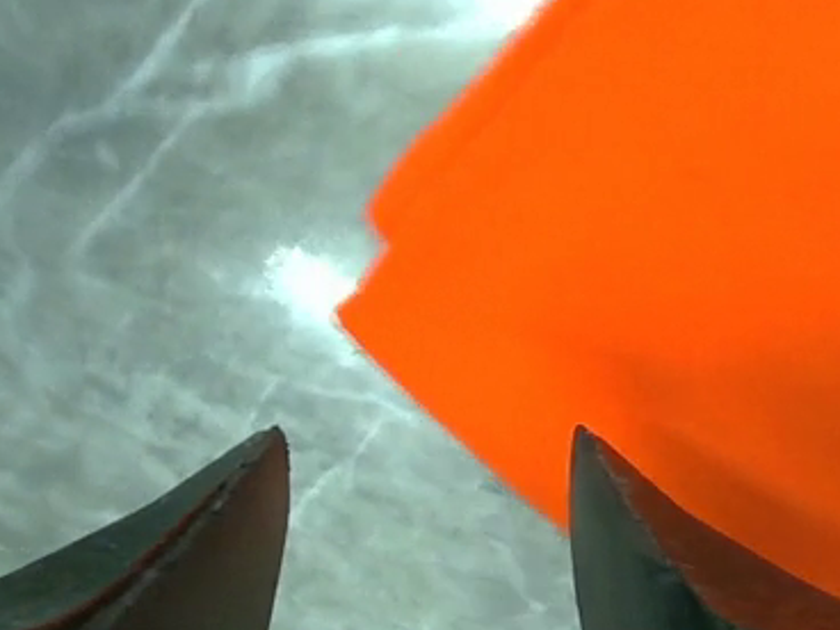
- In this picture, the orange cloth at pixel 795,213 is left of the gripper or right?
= right
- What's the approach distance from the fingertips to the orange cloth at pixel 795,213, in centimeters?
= 7.3
